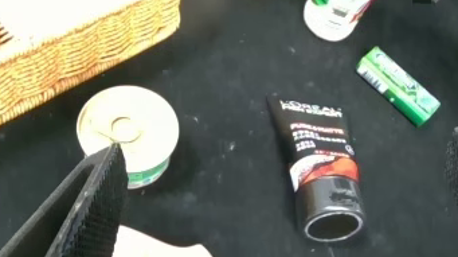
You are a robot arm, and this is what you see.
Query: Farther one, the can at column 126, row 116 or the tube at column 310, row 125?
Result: Comparing how far the can at column 126, row 116 and the tube at column 310, row 125 are from the camera, the farther is the tube.
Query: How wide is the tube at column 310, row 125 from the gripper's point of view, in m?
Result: The width of the tube at column 310, row 125 is 0.049 meters.
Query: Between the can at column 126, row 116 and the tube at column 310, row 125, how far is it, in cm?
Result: In the real scene, the tube at column 310, row 125 and the can at column 126, row 116 are separated by 14.1 centimeters, point to point.
